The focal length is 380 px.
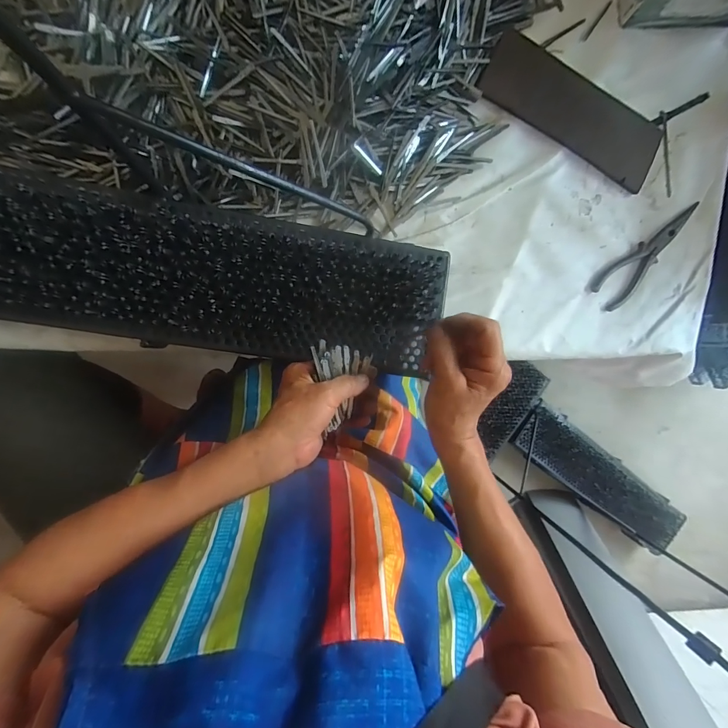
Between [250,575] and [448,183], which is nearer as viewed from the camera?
[250,575]

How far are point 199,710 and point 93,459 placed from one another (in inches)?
18.06

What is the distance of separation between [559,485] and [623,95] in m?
0.927

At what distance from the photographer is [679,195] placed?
0.534 metres

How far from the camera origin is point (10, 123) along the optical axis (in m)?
0.400

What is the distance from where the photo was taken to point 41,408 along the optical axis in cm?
46.7

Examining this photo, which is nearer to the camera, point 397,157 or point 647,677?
point 397,157

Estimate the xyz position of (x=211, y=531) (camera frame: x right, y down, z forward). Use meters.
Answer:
(-0.111, 0.122, 0.278)

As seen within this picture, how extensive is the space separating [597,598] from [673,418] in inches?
24.67

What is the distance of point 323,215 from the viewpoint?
465 millimetres

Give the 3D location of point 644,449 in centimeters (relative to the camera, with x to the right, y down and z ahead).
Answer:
(88.9, 27.2, 121.0)

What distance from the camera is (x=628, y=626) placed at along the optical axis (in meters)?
0.838

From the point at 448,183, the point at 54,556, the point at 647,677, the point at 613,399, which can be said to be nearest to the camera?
the point at 54,556

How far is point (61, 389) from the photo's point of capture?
1.596ft

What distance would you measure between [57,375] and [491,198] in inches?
23.49

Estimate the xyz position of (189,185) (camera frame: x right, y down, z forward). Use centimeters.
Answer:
(-19.3, -19.7, 42.2)

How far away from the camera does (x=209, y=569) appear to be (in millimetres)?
244

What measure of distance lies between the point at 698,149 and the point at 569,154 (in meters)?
0.189

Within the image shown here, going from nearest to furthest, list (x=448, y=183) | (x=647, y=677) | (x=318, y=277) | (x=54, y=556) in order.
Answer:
(x=54, y=556) < (x=318, y=277) < (x=448, y=183) < (x=647, y=677)

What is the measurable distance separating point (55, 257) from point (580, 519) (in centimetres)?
127.1

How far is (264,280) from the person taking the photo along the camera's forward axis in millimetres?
383

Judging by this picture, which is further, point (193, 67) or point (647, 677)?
point (647, 677)

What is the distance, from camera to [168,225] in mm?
370
